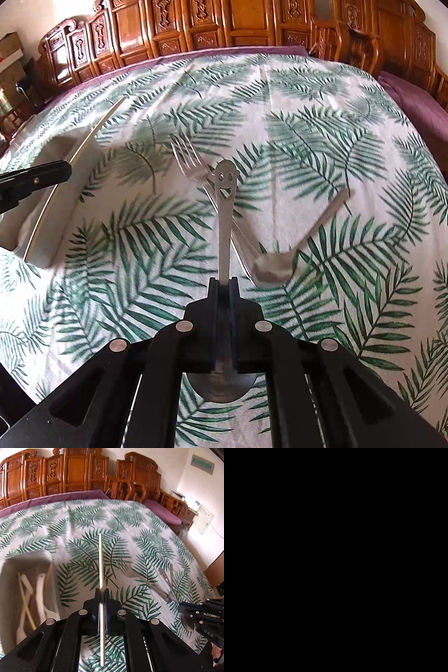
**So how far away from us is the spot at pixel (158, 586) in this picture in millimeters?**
247 millimeters

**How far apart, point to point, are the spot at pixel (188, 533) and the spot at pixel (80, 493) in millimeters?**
1738 millimeters

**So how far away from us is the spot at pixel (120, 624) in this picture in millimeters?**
70 millimeters

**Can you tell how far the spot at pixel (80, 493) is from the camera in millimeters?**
872 millimeters

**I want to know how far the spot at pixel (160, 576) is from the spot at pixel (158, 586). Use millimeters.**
34 millimeters

